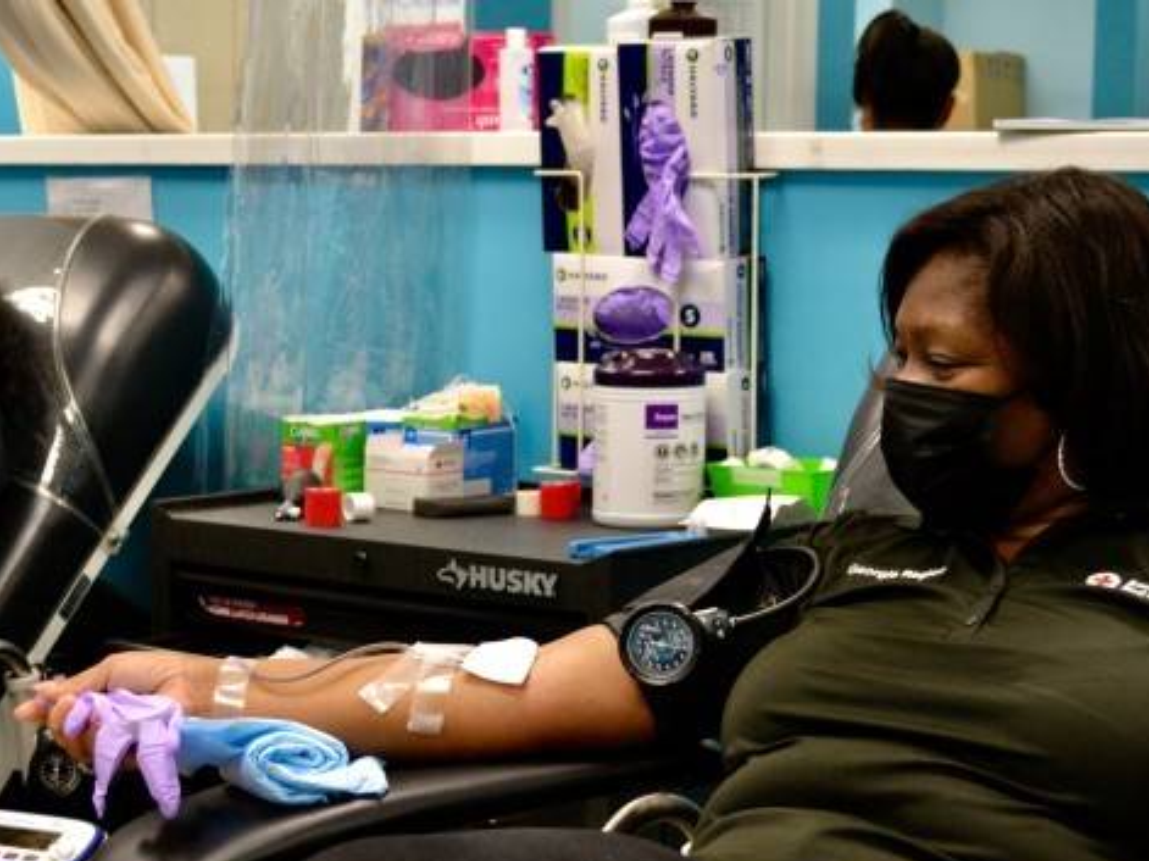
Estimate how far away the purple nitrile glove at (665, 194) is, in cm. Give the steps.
Edge pixels: (650, 97), (671, 289)
Real span ≈ 22.7 cm
Apparent span = √((671 − 650)² + (289 − 97)²) = 193 px
Focal length ≈ 3530 px
Depth = focal length × real span ÷ apparent span = 3530 × 22.7 ÷ 193 = 415.2 cm
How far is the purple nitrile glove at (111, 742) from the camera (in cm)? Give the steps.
Edge pixels: (101, 692), (101, 818)
Real span ≈ 10.7 cm
Apparent span = 818 − 692 = 126 px
Depth = focal length × real span ÷ apparent span = 3530 × 10.7 ÷ 126 = 299.8 cm
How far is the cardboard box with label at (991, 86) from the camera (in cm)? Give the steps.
Edge pixels: (954, 93), (1026, 92)
Real span ≈ 21.2 cm
Apparent span = √((1026 − 954)² + (93 − 92)²) = 72 px
Depth = focal length × real span ÷ apparent span = 3530 × 21.2 ÷ 72 = 1039.4 cm
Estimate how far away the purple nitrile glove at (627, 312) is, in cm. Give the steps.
Edge pixels: (591, 316), (673, 316)
Real span ≈ 9.8 cm
Apparent span = 673 − 591 = 82 px
Depth = focal length × real span ÷ apparent span = 3530 × 9.8 ÷ 82 = 421.9 cm
